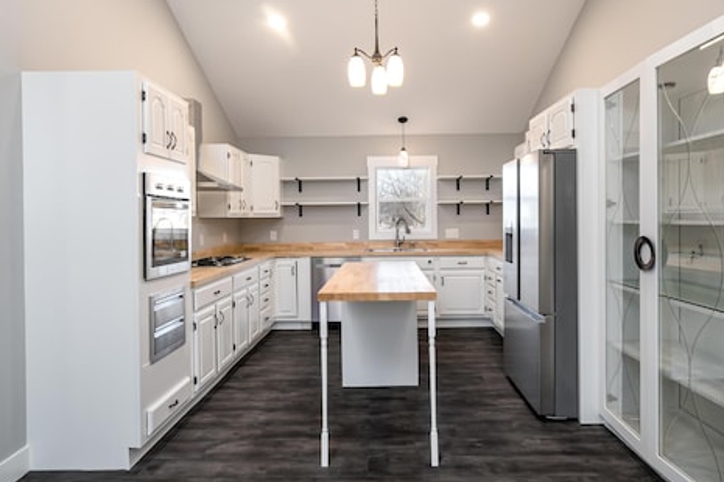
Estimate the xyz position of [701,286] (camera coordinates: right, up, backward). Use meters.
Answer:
(1.54, -0.21, -2.04)

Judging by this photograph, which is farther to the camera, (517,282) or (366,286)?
(517,282)

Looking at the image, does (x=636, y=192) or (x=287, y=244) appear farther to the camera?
(x=287, y=244)

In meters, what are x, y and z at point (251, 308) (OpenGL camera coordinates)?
(-1.04, -0.63, -4.43)

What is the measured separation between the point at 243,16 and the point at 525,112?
3312 millimetres

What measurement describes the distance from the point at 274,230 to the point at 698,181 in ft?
15.6

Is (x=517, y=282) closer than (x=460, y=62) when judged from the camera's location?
Yes

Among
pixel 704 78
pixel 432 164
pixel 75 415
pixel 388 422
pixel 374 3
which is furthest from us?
pixel 432 164

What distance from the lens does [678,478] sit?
2058mm

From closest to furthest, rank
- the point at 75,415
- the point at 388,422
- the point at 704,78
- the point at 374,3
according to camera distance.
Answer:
1. the point at 704,78
2. the point at 75,415
3. the point at 388,422
4. the point at 374,3

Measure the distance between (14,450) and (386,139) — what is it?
15.2 feet

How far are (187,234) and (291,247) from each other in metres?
2.96

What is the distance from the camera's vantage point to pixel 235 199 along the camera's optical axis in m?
5.08

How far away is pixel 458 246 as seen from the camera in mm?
5775

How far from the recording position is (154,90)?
2573mm

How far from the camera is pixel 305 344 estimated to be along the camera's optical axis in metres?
4.77

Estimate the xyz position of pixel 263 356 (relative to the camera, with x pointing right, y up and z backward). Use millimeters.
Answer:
(-908, -1074, -4380)

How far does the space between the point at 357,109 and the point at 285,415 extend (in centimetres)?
362

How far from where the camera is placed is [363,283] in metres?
2.70

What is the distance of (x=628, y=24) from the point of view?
10.9 feet

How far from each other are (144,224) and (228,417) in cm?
140

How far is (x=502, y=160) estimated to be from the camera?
5.78m

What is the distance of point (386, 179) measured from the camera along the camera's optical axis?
587 centimetres
